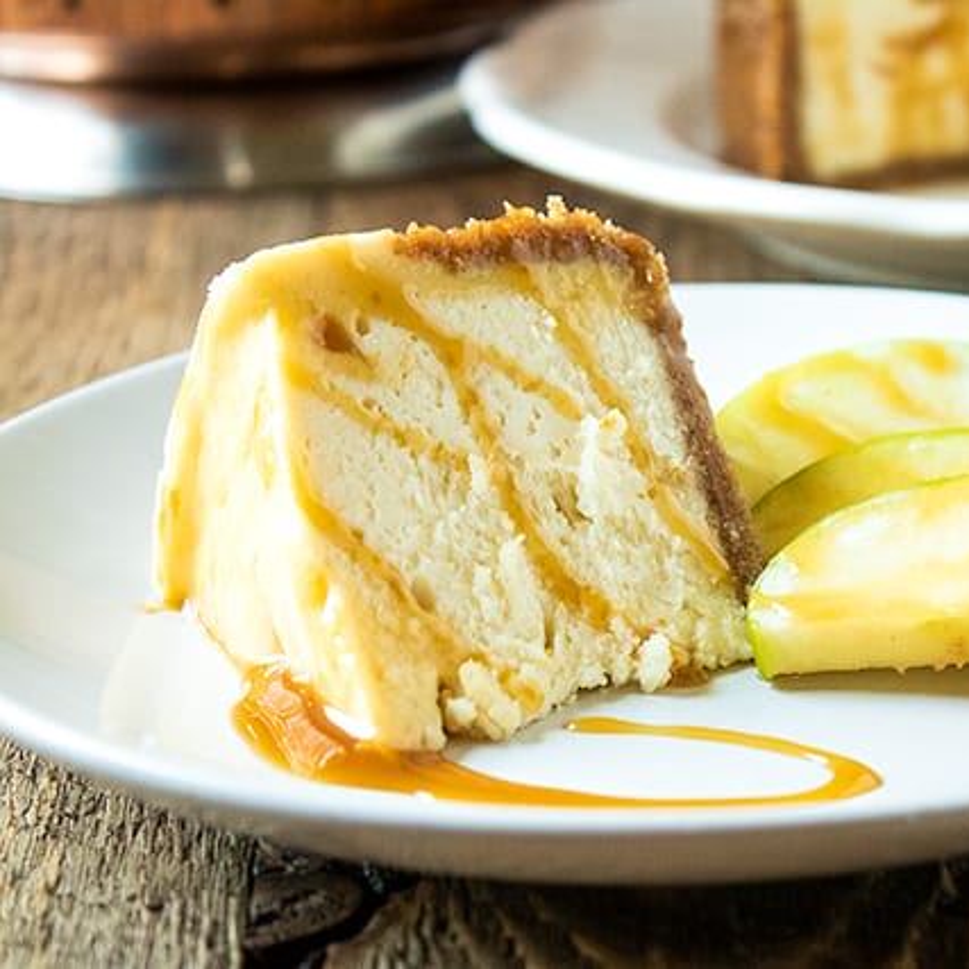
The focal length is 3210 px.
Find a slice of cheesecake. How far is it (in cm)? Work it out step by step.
Position in the image: (454, 475)
Endpoints: (169, 430), (750, 529)
Size in the image = sqrt((750 - 169)^2 + (529 - 430)^2) = 589 px
Real size ≈ 7.9 cm
Distance = focal length * real size / size in the image = 3210 * 7.9 / 589 = 43.1 cm
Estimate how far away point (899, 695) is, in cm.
41.6
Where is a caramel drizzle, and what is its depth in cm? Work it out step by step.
Position in the image: (445, 779)
Endpoints: (241, 734), (872, 788)
Size in the image = sqrt((872 - 241)^2 + (788 - 734)^2) = 633 px
Real size ≈ 7.9 cm
Distance = focal length * real size / size in the image = 3210 * 7.9 / 633 = 40.1 cm
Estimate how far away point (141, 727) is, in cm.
40.1
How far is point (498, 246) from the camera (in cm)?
44.3
